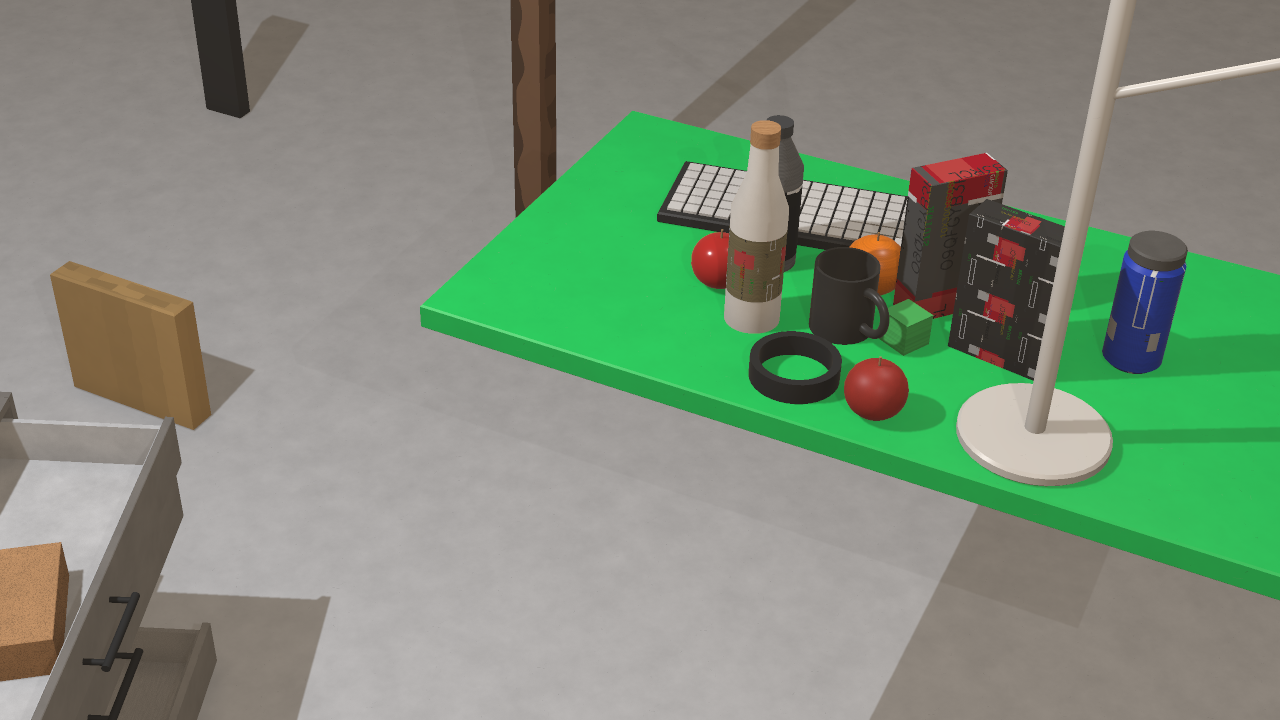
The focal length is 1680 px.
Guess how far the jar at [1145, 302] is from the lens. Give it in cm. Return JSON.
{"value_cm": 169}
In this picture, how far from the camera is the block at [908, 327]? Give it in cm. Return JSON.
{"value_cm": 174}
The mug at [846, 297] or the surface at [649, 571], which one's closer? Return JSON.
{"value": "mug at [846, 297]"}
